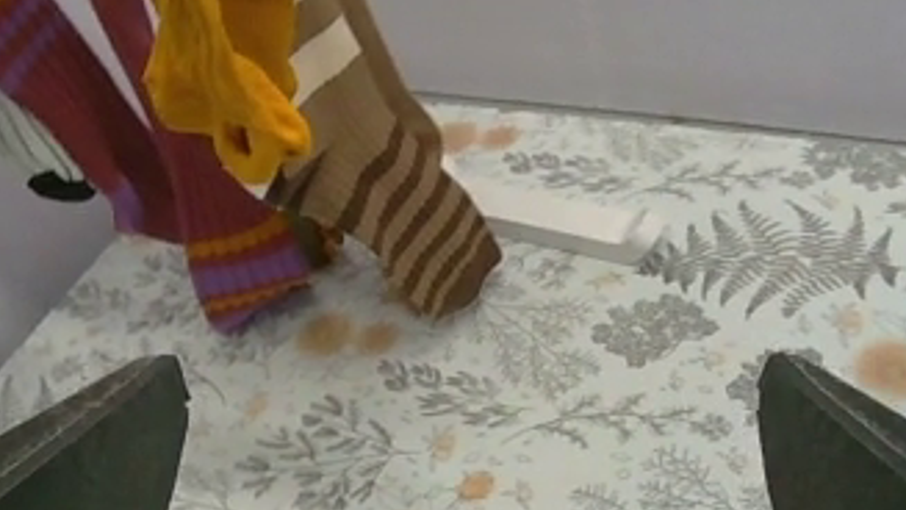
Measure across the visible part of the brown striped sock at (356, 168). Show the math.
Real size ≈ 7.1 cm
Endpoints: (296, 210), (410, 131)
Apparent size = √((410 - 296)² + (210 - 131)²) = 139 px
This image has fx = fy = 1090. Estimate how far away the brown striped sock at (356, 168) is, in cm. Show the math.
Depth = focal length × real size / apparent size = 1090 × 7.1 / 139 = 55.7 cm
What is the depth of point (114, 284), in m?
0.83
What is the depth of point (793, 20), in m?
0.71
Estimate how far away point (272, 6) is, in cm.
45.7
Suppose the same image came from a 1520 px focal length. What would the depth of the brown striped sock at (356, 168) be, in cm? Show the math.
Depth = focal length × real size / apparent size = 1520 × 7.1 / 139 = 77.6 cm
